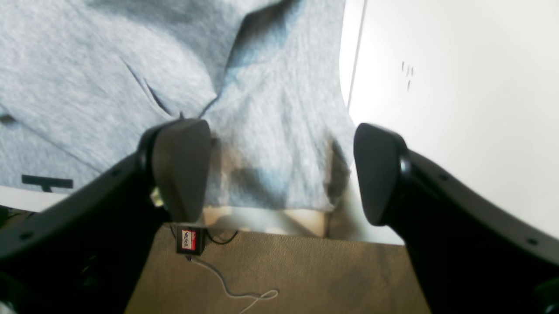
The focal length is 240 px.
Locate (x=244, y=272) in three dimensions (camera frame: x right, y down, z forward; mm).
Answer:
(-147, 482, 1000)

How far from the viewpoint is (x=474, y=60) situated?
0.154 meters

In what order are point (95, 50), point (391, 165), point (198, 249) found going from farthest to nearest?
point (198, 249)
point (95, 50)
point (391, 165)

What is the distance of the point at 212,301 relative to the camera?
1026 mm

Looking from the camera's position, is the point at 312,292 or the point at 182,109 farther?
the point at 312,292

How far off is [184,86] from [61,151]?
99 millimetres

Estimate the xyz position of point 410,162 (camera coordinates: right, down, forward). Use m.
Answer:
(0.038, 0.002, 0.069)

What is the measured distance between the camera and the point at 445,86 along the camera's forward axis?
15.7cm

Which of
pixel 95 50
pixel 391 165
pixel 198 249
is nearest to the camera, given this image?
pixel 391 165

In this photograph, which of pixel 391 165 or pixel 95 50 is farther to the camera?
pixel 95 50

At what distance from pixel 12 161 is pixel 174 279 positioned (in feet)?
3.344

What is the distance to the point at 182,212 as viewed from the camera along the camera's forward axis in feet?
0.268

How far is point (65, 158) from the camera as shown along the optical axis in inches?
6.18

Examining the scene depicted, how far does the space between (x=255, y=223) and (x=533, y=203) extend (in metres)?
0.209

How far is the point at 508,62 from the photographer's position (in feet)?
0.508

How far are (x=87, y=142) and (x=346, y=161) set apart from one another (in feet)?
0.525

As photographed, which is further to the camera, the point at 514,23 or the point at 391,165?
the point at 514,23

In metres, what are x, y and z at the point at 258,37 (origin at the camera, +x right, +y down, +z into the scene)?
(-0.013, -0.071, 0.141)

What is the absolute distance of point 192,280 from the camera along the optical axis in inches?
39.46

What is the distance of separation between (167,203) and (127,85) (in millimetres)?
93

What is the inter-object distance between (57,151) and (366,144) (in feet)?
0.625

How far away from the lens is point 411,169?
0.226 ft

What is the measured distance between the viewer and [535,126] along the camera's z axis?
16.5 centimetres
